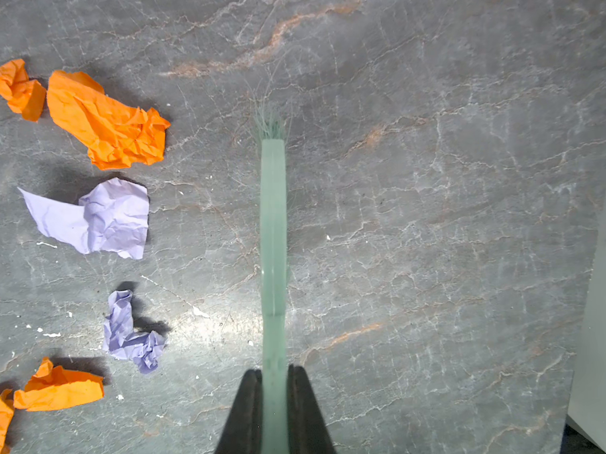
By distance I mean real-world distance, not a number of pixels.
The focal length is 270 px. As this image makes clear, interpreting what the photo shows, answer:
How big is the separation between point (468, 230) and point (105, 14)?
35.7 centimetres

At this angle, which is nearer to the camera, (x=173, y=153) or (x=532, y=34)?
(x=173, y=153)

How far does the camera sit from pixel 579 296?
322mm

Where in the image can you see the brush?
(274,222)

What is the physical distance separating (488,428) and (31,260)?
48.1 centimetres

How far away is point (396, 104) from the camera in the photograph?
9.77 inches

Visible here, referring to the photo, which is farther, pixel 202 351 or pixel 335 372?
pixel 335 372

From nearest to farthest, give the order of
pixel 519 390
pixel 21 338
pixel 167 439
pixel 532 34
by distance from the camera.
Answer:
pixel 21 338 < pixel 167 439 < pixel 532 34 < pixel 519 390

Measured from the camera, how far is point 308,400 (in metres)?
0.076

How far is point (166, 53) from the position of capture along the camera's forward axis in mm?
200

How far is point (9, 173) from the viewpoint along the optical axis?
18.4 centimetres

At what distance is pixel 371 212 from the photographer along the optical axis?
0.841 feet

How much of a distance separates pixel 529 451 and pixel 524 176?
0.970 ft

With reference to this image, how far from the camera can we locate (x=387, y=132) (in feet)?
0.818

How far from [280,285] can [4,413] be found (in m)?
0.292

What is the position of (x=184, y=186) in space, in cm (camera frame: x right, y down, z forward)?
(-10.0, -3.2, 21.6)

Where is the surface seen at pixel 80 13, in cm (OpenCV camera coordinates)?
(-16.6, -15.0, 18.3)

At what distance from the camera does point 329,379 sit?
0.883 feet
